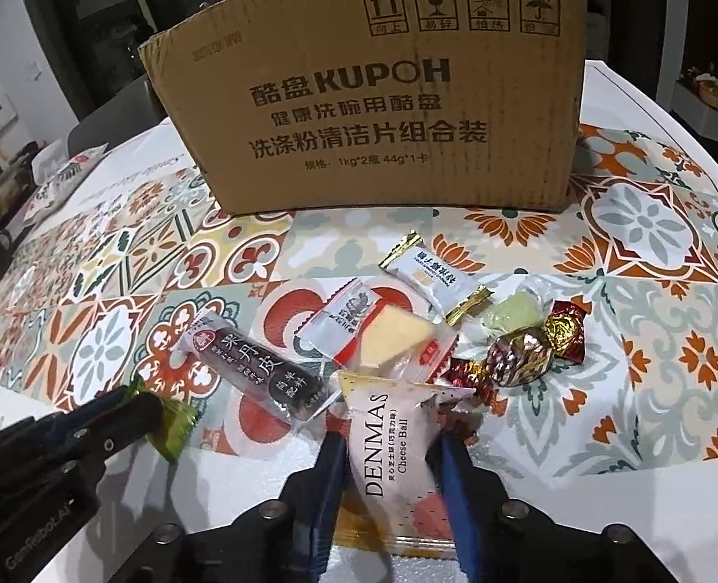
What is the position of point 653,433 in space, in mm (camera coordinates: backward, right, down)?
(-102, 118, 53)

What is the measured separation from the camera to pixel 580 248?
0.168 m

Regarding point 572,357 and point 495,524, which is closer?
point 495,524

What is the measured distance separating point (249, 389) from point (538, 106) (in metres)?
0.183

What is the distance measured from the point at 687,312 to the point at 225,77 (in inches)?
10.59

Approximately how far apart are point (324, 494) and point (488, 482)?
43mm

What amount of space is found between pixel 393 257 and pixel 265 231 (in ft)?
0.318

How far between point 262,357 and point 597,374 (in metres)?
0.144

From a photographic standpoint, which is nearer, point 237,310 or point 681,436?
point 681,436

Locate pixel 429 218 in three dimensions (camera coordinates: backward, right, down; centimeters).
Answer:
(-20.7, 4.0, -4.3)

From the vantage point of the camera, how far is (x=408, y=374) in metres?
0.141

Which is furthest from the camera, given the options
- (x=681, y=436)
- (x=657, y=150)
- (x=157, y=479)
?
(x=657, y=150)

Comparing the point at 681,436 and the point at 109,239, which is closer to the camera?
the point at 681,436

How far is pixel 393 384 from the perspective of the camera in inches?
4.67

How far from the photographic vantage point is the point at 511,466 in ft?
0.369

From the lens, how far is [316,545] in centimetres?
6.4

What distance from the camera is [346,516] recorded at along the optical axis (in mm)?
103

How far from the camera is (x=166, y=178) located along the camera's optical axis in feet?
1.229

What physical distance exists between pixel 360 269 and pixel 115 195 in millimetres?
431

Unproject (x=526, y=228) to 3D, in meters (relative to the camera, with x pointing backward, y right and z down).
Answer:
(-0.187, 0.093, -0.038)

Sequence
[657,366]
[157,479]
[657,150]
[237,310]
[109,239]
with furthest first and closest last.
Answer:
[109,239] > [657,150] > [237,310] > [157,479] > [657,366]

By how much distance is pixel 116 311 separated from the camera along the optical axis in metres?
0.236

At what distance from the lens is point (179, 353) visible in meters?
0.189
